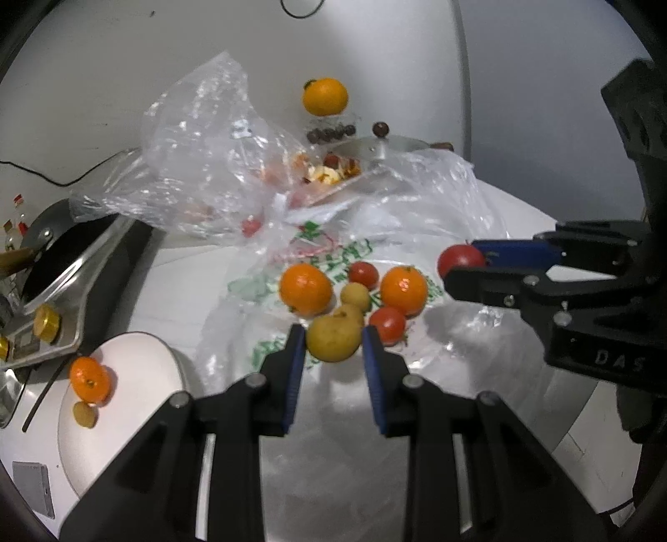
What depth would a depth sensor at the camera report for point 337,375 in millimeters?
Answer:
Depth: 171 mm.
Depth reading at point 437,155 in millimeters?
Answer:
It's roughly 251 mm from the lens.
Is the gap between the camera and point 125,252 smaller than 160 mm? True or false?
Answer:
False.
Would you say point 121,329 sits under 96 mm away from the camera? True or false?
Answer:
False.
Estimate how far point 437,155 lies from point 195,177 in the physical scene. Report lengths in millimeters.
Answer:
Looks like 298 mm.
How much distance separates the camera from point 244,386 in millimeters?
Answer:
Close to 75 mm.
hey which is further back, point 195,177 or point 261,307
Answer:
Point 195,177 is deeper.
